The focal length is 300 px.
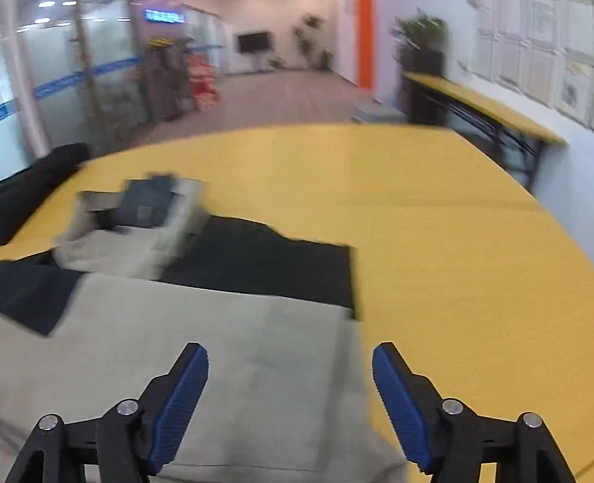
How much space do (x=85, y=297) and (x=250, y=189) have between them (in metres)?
0.283

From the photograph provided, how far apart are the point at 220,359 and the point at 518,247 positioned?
0.381m

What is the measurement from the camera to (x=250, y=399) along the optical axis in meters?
0.166

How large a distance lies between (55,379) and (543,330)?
1.575 ft

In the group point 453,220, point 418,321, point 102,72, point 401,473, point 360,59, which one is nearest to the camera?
point 401,473

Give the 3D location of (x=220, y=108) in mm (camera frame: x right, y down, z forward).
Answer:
(-1151, -2068, 4166)

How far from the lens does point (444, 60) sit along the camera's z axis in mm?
1916

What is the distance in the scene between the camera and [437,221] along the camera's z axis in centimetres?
36.4

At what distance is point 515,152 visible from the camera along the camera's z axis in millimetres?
1234

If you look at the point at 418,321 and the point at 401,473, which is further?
the point at 418,321

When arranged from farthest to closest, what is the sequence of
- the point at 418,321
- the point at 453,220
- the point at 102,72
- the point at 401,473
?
the point at 102,72 → the point at 453,220 → the point at 418,321 → the point at 401,473

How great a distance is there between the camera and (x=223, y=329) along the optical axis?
0.208 metres

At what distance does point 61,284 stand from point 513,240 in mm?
574

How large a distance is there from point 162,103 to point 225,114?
110.3 cm

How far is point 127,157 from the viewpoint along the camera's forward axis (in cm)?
65.1

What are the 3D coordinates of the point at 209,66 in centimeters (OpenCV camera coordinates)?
(-146.6, -305.1, 434.2)

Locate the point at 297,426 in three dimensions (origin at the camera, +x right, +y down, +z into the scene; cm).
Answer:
(0.1, 11.2, 15.6)

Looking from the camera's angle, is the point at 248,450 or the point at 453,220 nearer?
the point at 248,450

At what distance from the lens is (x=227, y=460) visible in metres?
0.138

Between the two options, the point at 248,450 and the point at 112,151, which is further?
the point at 112,151

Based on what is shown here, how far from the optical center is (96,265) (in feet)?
1.010

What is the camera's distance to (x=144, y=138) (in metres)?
3.486

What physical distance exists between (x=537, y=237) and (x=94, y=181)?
859mm
